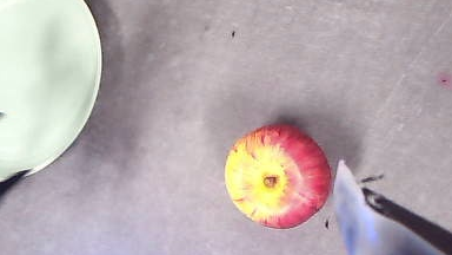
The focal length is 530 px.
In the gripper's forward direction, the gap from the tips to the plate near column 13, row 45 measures 38 cm.
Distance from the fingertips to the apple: 23 cm.
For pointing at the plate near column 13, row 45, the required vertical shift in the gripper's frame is down.
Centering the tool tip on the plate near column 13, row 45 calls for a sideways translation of 14 cm to the left.
